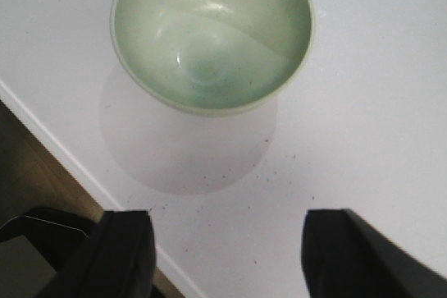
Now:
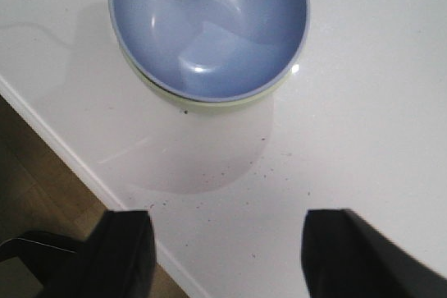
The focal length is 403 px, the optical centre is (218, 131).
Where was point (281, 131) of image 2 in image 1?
[285, 132]
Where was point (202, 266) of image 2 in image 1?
[203, 271]
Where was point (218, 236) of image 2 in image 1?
[219, 241]
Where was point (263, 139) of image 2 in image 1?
[267, 141]
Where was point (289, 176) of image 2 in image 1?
[292, 179]
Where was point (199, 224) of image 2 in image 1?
[200, 228]
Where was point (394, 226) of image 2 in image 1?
[399, 232]
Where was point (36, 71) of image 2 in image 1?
[31, 67]
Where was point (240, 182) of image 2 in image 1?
[242, 185]
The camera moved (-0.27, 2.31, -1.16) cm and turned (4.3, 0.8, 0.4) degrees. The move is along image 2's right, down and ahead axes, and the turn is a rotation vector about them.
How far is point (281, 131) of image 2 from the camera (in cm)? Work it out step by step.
In image 1: (285, 132)
Lens distortion: small
Without the rotation = (285, 132) rotated by (-4.3, -0.8, -0.4) degrees = (280, 162)
Disparity in y = 162 - 131 = 31 px
Pixels from centre = 162 - 131 = 31 px
Depth = (focal length × move down - pixels from centre × move ahead) / disparity = (403 × 2.31 - 31 × (-1.16)) / 31 = (930.93 - (-35.96)) / 31 = 966.89 / 31 = 31.2 cm
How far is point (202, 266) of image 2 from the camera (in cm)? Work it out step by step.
In image 1: (203, 271)
Lens distortion: small
Without the rotation = (203, 271) rotated by (-4.3, -0.8, -0.4) degrees = (198, 306)
Disparity in y = 306 - 266 = 40 px
Pixels from centre = 306 - 131 = 175 px
Depth = (focal length × move down - pixels from centre × move ahead) / disparity = (403 × 2.31 - 175 × (-1.16)) / 40 = (930.93 - (-203)) / 40 = 1133.93 / 40 = 28.3 cm
